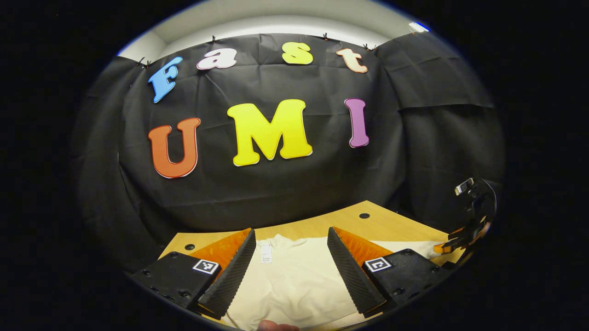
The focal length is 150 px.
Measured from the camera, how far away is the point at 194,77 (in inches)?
18.02

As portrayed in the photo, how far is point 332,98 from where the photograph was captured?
0.649 m

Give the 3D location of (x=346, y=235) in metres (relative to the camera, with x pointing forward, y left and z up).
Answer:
(0.117, -0.048, -0.069)

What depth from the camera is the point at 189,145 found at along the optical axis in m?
0.516

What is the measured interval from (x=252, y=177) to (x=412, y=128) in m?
1.002

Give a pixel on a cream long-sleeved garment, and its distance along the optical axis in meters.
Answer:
(295, 275), 0.313 meters

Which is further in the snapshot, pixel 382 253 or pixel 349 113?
pixel 349 113

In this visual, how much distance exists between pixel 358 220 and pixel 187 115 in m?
0.953

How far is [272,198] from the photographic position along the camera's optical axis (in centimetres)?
64.5

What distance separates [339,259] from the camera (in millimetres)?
95

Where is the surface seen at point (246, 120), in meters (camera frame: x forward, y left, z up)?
(0.566, 0.200, 0.232)

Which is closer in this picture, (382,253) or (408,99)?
(382,253)

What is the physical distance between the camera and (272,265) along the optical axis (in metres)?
0.364

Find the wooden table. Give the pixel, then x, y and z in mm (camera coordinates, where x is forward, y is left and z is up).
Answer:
(368, 225), at (540, -322, -278)

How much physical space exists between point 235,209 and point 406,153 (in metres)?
1.091

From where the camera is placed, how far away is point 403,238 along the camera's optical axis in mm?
381

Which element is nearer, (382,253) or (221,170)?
(382,253)

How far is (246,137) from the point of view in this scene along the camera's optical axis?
22.74 inches

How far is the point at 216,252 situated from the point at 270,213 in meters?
0.596
